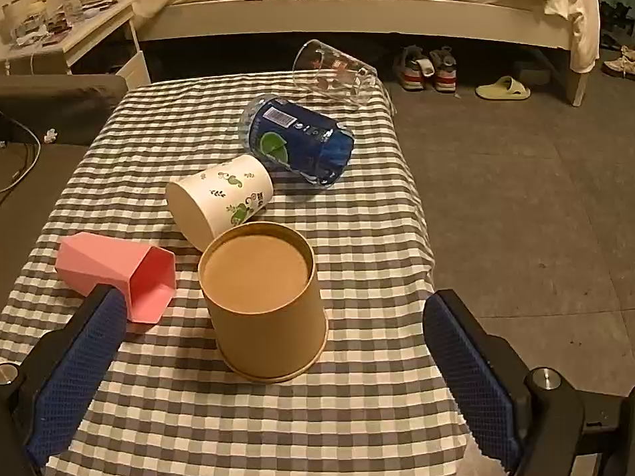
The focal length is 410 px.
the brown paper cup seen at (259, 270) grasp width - 0.069 m.
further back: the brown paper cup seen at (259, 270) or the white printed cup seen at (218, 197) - The white printed cup.
